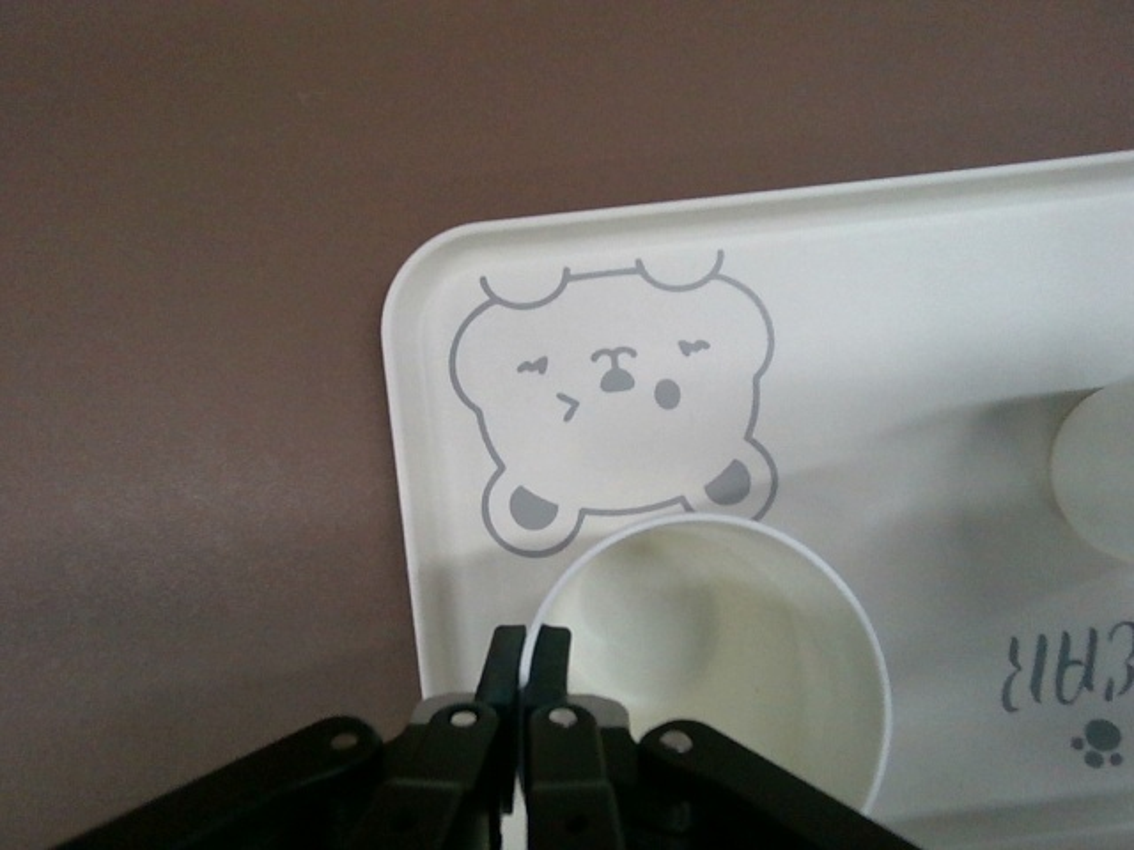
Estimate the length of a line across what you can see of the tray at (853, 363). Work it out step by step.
Actual size ≈ 20.8 cm
Opposite edges: (401, 500), (1053, 500)
Apparent size = 1053 - 401 = 652 px
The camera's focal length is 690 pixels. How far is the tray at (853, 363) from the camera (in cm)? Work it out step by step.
Depth = focal length * actual size / apparent size = 690 * 20.8 / 652 = 22.0 cm
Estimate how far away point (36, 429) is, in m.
0.218
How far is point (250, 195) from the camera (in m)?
0.222
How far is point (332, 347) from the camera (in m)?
0.220
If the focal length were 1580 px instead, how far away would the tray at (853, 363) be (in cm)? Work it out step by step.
Depth = focal length * actual size / apparent size = 1580 * 20.8 / 652 = 50.4 cm
